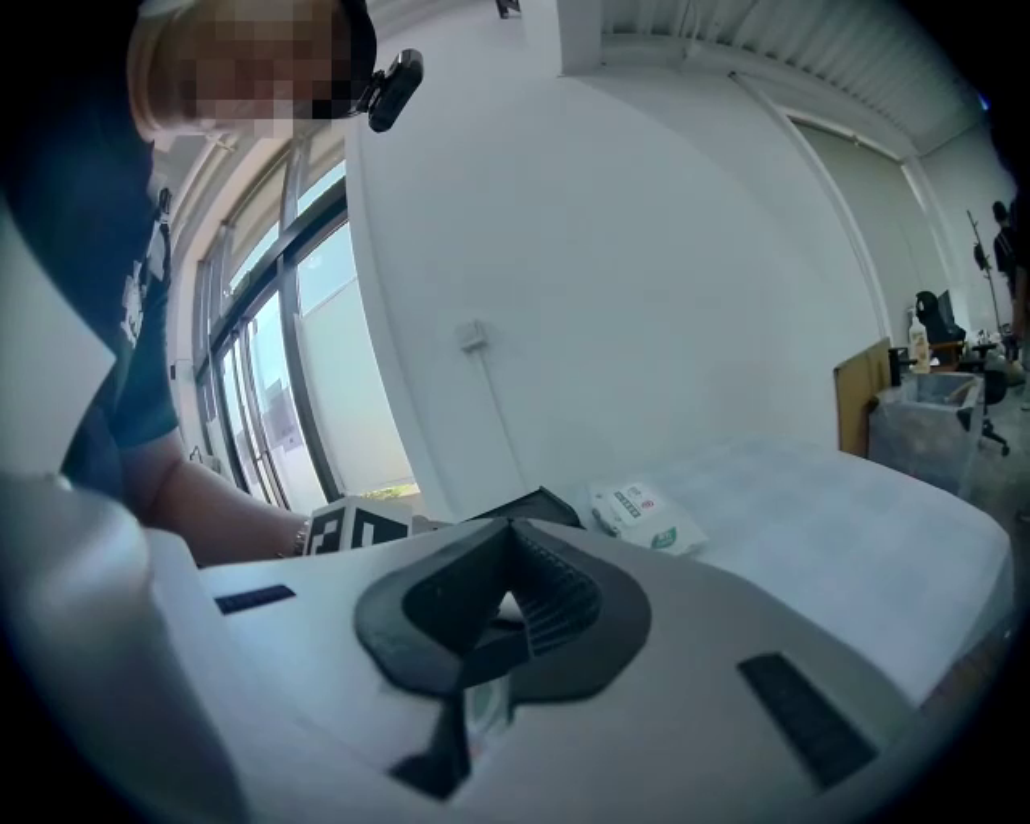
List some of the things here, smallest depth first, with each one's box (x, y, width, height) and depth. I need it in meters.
1. white wipes packet: [591, 481, 116, 74], 0.308 m
2. black tray: [468, 488, 115, 41], 0.408 m

